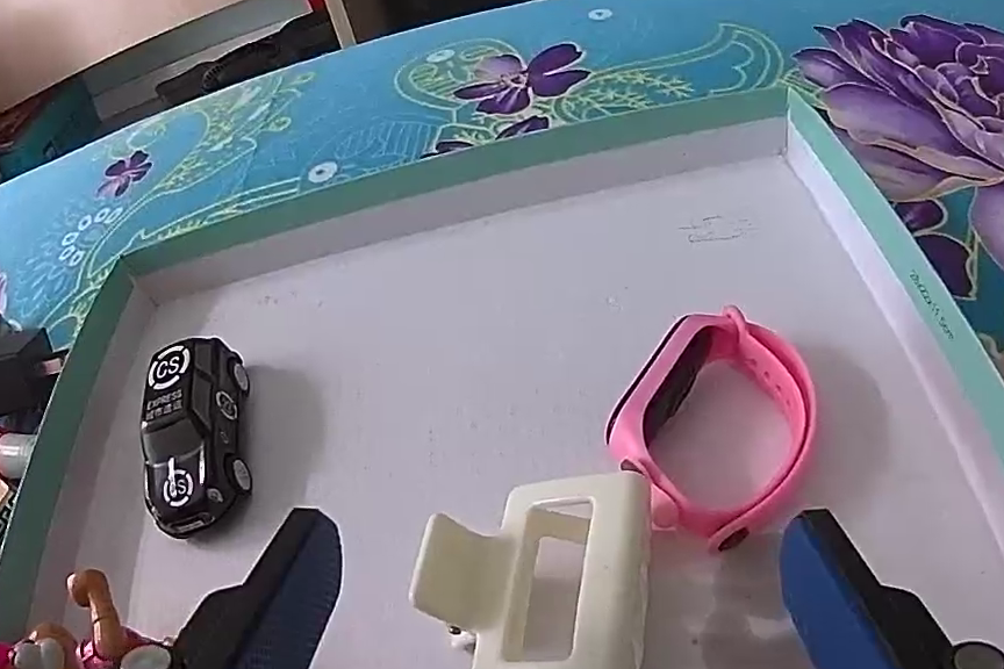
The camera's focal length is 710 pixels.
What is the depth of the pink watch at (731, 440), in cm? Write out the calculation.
Actual size ≈ 4.9 cm
Opposite edges: (639, 375), (793, 485)
Size in pixels = √((793 − 639)² + (485 − 375)²) = 189 px
Depth = focal length × actual size / size in pixels = 710 × 4.9 / 189 = 18.4 cm
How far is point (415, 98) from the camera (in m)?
0.351
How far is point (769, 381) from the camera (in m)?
0.189
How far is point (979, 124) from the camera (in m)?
0.262
